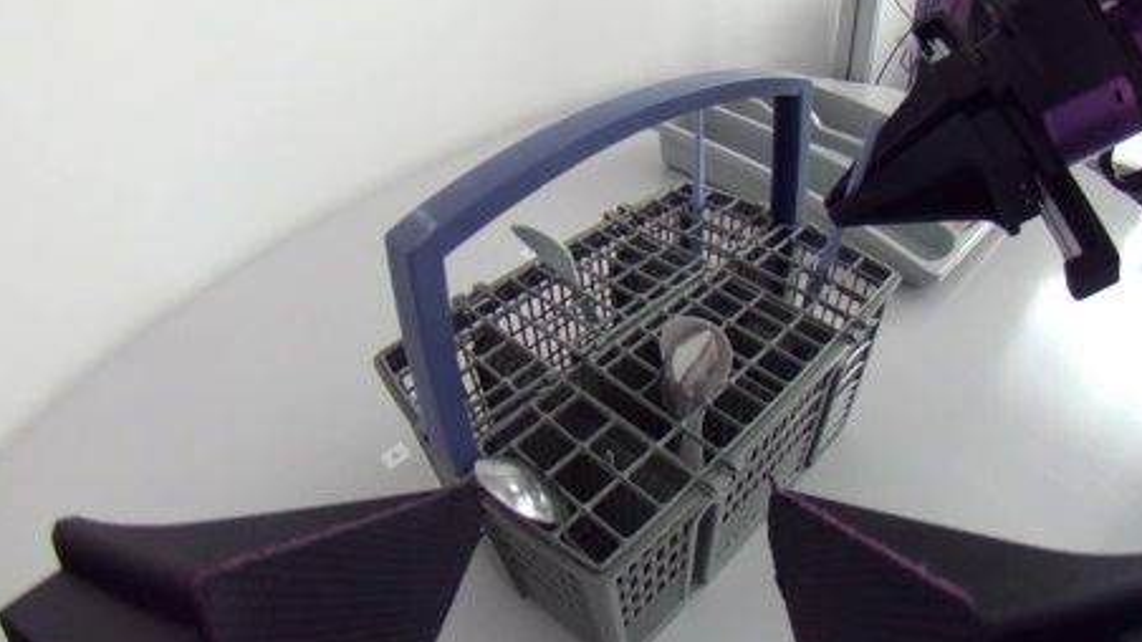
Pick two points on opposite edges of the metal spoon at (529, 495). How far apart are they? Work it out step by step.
Actual size ~ 2.9 cm
Edges: (482, 458), (558, 519)
Size in the image = sqrt((558 - 482)**2 + (519 - 458)**2) = 97 px
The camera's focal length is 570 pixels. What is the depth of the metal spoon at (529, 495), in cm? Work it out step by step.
Depth = focal length * actual size / size in the image = 570 * 2.9 / 97 = 17.0 cm
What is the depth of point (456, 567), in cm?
9.4
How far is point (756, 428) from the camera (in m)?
0.203
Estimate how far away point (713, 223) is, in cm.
30.2
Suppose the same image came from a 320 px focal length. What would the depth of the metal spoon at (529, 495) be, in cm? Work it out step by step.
Depth = focal length * actual size / size in the image = 320 * 2.9 / 97 = 9.6 cm
